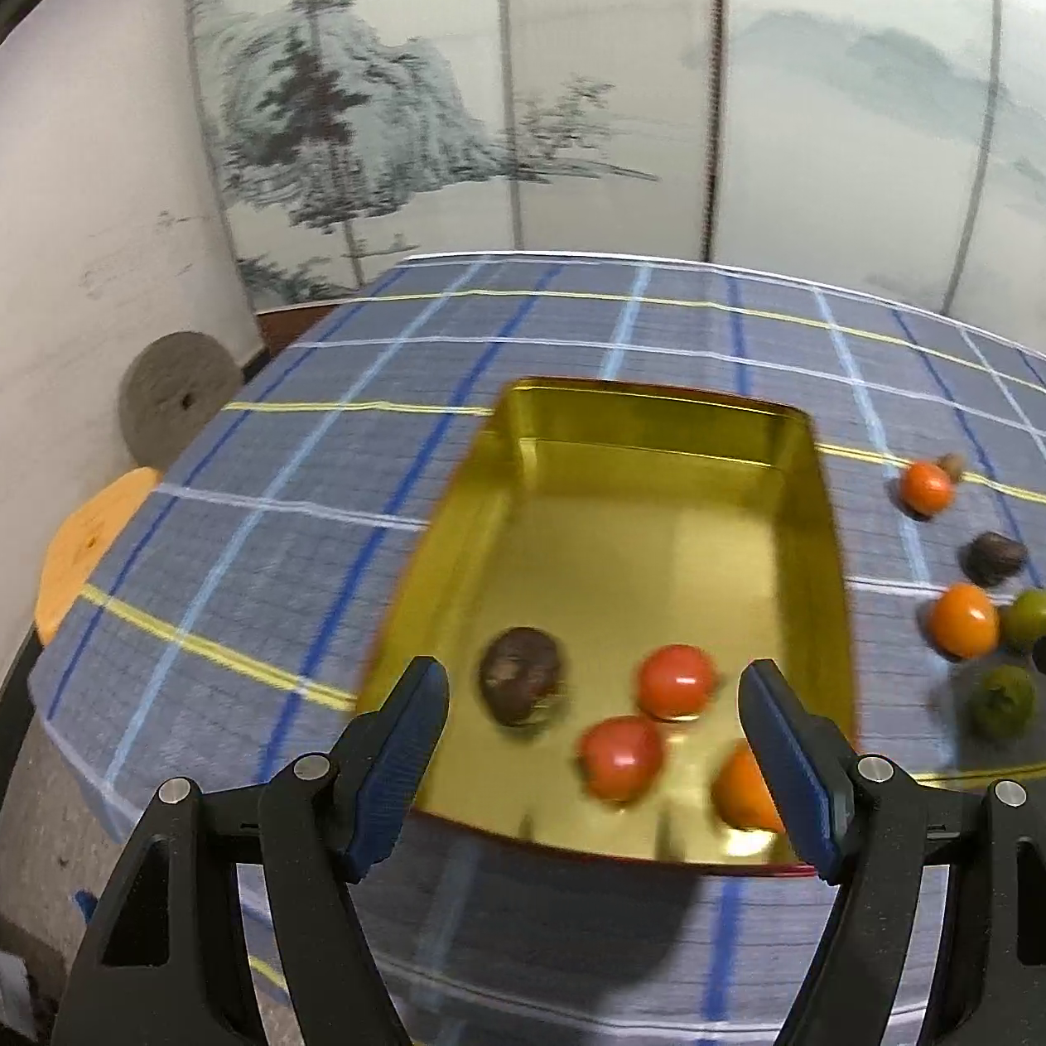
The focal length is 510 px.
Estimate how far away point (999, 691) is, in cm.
17.1
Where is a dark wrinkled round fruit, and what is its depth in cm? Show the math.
Pixel: (522, 662)
Edge pixels: (520, 627), (520, 725)
Size in pixels = 725 - 627 = 98 px
True size ≈ 3.9 cm
Depth = focal length * true size / size in pixels = 510 * 3.9 / 98 = 20.3 cm
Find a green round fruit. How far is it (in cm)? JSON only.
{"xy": [1005, 696], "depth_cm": 16.7}
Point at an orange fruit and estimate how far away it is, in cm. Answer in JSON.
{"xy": [963, 621], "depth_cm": 19.8}
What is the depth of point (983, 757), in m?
0.17
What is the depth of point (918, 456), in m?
0.32
